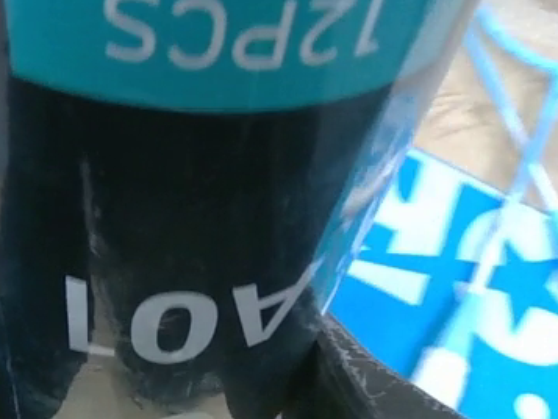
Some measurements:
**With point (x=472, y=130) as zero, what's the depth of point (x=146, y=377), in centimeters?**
about -42.1 cm

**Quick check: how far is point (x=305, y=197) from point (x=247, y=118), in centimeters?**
about 1.5 cm

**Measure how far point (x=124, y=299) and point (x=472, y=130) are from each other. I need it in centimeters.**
about 46.6 cm

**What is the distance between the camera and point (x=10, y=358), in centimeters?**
about 9.5 cm

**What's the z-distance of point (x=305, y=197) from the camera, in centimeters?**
about 7.4 cm

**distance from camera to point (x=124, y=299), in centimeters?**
about 7.9 cm

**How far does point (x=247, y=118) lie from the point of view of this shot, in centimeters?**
about 6.2 cm

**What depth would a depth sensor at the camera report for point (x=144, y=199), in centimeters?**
about 6.7 cm

